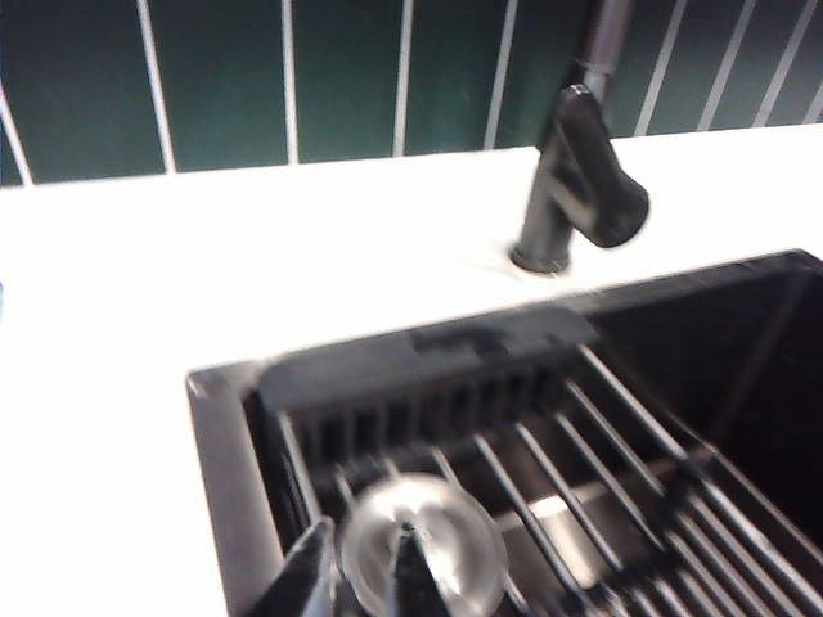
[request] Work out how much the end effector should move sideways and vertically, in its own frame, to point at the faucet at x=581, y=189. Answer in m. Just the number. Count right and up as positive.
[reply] 0.103, -0.028
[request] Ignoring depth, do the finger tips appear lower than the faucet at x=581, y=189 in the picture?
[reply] yes
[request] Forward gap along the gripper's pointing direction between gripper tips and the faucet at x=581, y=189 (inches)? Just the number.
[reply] 11.1
